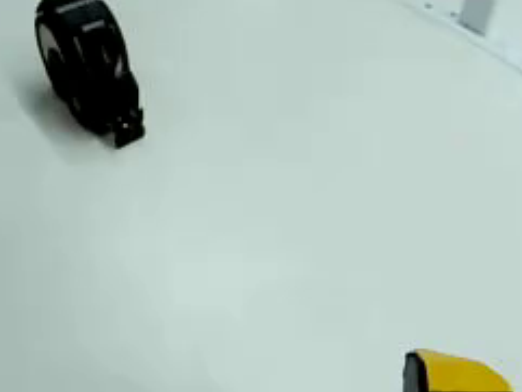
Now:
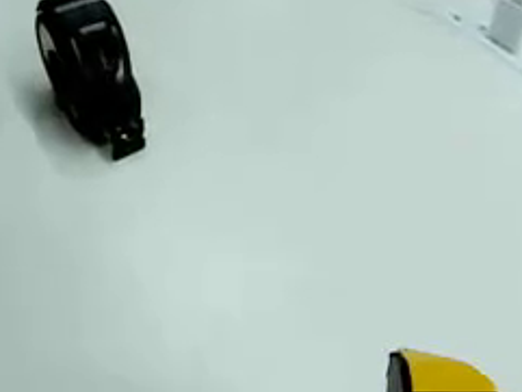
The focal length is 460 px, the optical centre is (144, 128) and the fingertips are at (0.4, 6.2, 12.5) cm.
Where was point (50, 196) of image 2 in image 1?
[52, 191]
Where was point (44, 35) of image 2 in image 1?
[45, 35]
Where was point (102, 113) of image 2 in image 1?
[104, 105]
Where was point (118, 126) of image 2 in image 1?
[119, 116]
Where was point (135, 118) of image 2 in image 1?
[134, 108]
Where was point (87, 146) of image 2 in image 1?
[89, 136]
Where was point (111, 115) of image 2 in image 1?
[112, 107]
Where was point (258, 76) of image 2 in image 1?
[248, 68]
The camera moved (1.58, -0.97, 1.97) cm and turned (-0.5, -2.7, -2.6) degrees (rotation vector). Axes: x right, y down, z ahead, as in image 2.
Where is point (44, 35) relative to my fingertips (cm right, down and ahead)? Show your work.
Match in image 1: (45, 35)
Lens distortion: small
Corrected for the turn = (45, 35) rotated by (0.5, 2.7, 2.6) degrees = (72, 28)
Shift in x = 72 - 44 = 28 px
Pixels from centre = 72 - 144 = -72 px
Depth = (focal length * move right - pixels from centre * move ahead) / shift = (460 * 1.58 - (-72) * 1.97) / 28 = (726.8 - (-141.84)) / 28 = 868.64 / 28 = 31.0 cm
Right of the camera: about -7.0 cm
Down from the camera: about -6.5 cm
Offset = (right, down, depth) - fingertips = (-7.0, -6.5, 31.0) - (0.4, 6.2, 12.5) = (-7.4, -12.7, 18.5) cm
Between the fingers? no
